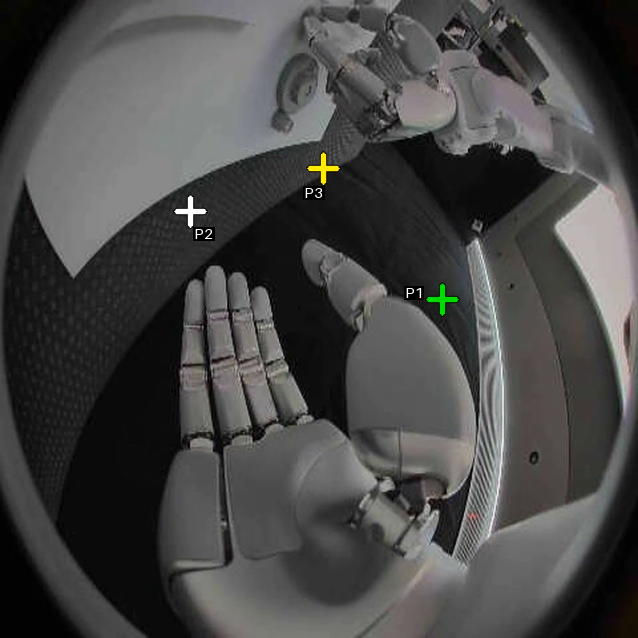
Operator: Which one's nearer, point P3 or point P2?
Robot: Point P2
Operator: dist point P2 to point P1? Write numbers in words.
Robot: Sixty-two inches
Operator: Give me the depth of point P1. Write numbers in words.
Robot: Forty-eight inches
